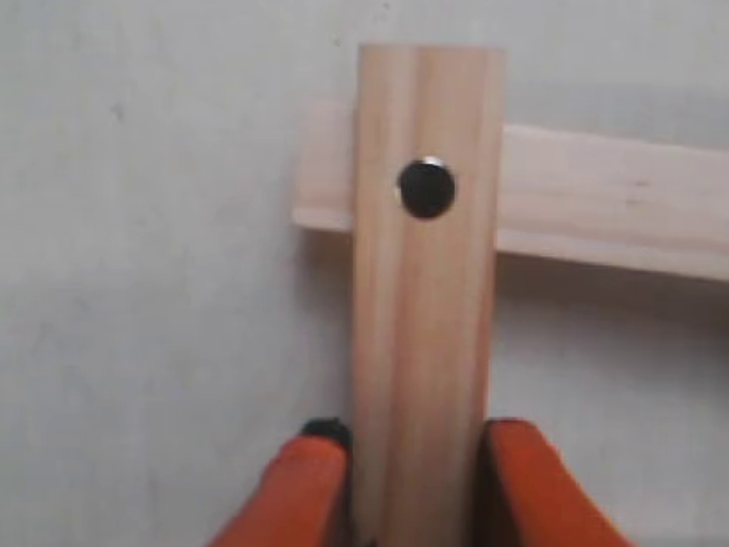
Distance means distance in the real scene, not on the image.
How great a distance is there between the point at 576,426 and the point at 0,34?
0.102 meters

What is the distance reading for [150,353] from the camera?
13.3cm

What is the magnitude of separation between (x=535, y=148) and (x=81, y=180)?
0.209 feet

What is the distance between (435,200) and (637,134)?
0.048 meters

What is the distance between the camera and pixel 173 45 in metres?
0.123

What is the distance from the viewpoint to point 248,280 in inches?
5.17

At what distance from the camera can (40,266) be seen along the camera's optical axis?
12.8cm

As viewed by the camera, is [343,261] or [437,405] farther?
[343,261]

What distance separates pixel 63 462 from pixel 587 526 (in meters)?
0.085

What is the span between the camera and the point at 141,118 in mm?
125

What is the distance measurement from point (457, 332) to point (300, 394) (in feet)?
0.137

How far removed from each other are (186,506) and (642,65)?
0.096 meters

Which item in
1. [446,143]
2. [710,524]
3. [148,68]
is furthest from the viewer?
[710,524]

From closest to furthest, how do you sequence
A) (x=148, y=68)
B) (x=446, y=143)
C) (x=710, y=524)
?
(x=446, y=143) < (x=148, y=68) < (x=710, y=524)

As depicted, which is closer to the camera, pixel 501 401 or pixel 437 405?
pixel 437 405

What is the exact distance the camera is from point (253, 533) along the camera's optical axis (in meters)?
0.083

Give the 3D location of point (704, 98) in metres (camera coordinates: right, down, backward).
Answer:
(0.052, -0.026, -0.130)

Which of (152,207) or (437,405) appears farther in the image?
(152,207)

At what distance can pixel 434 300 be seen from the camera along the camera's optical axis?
101 millimetres

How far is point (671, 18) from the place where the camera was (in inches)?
5.01

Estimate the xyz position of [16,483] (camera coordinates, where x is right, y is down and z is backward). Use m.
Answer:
(-0.051, 0.031, -0.136)

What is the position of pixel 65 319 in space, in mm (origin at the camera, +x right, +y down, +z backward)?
(-43, 7, -131)

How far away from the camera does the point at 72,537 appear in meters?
0.138
